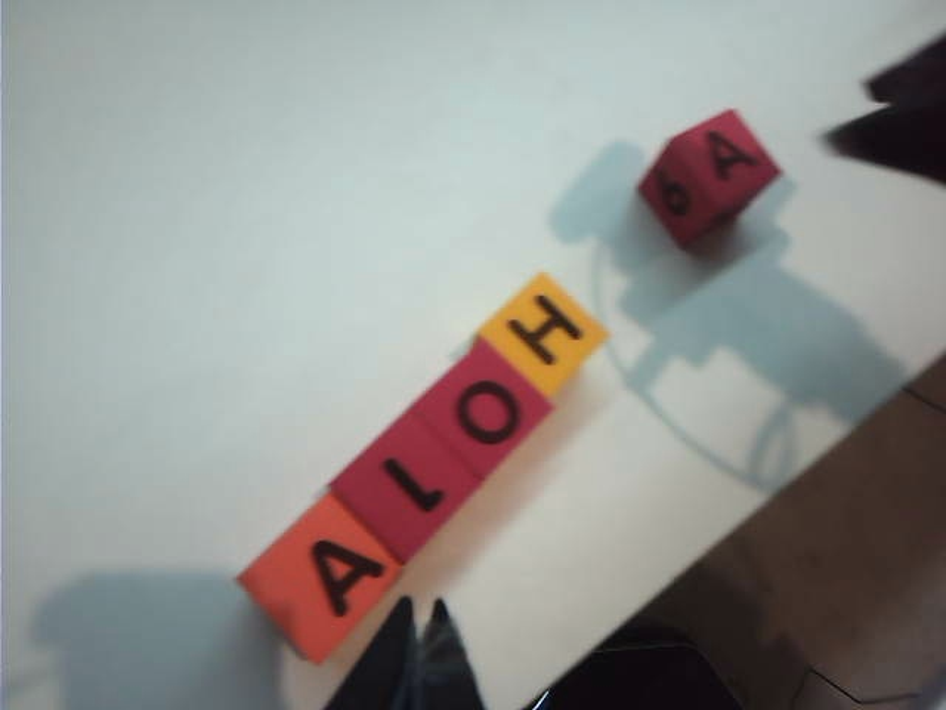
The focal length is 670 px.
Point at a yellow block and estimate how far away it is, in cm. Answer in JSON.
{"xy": [540, 332], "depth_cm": 33.8}
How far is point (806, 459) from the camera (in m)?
0.393
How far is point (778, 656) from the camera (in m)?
1.108
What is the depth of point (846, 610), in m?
1.148
